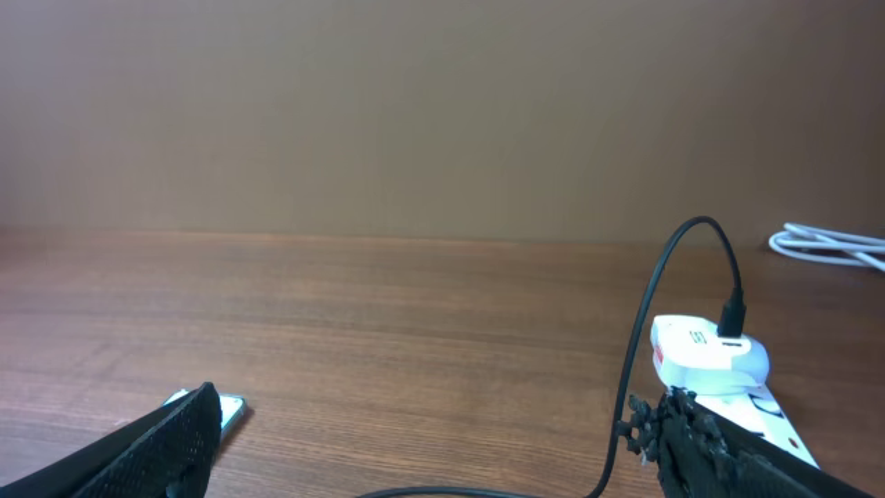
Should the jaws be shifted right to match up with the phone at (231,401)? no
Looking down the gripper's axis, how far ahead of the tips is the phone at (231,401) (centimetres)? 19.5
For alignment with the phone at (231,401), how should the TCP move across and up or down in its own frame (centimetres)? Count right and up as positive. -16.3, -18.4
